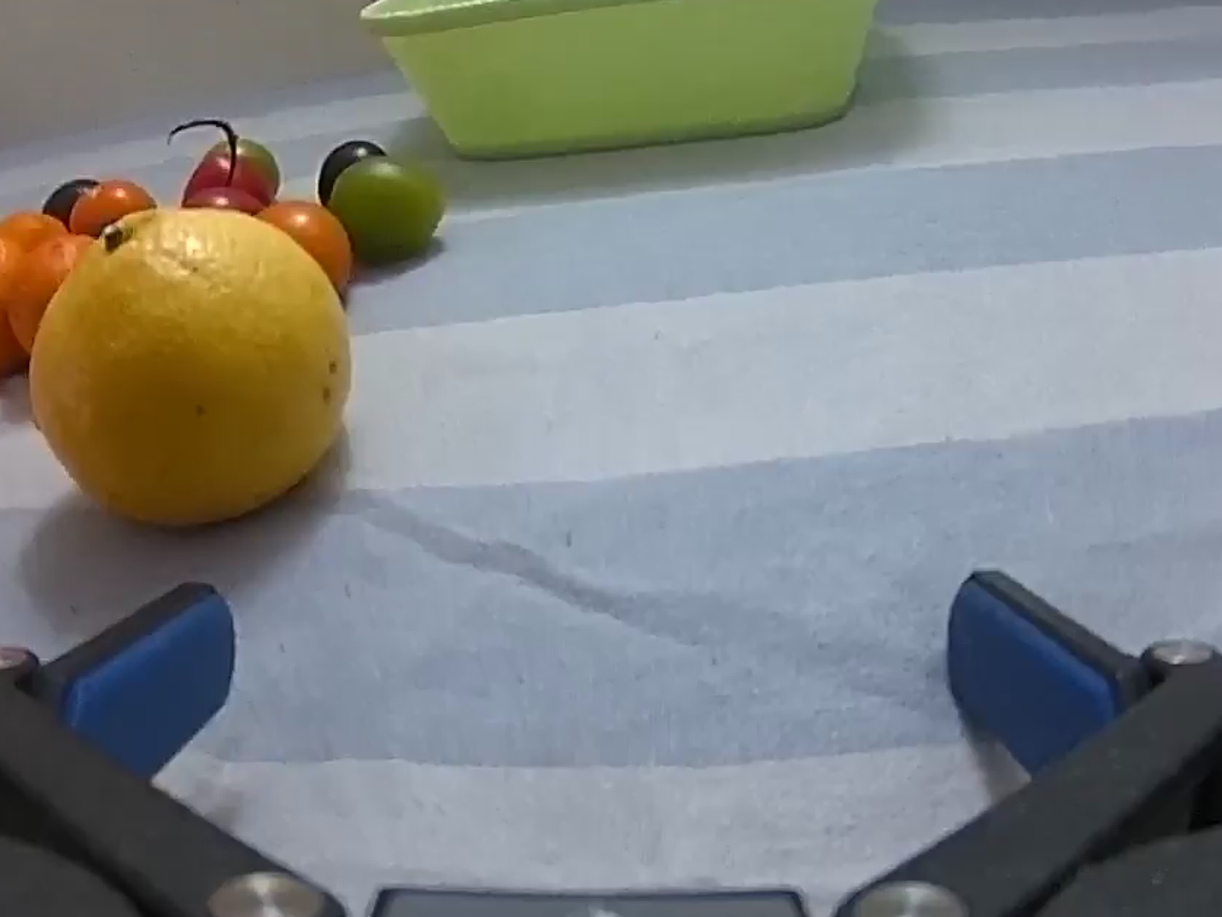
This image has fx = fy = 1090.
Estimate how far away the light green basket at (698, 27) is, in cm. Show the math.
Actual size ≈ 14.4 cm
Endpoints: (394, 62), (871, 9)
Size in pixels = √((871 - 394)² + (62 - 9)²) = 480 px
Depth = focal length × actual size / size in pixels = 1090 × 14.4 / 480 = 32.7 cm
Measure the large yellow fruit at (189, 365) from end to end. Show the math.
Actual size ≈ 5.7 cm
Endpoints: (189, 209), (189, 523)
Size in pixels = 523 - 209 = 314 px
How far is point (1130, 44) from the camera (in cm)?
36.0
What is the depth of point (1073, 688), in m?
0.094
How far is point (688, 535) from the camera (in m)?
0.173
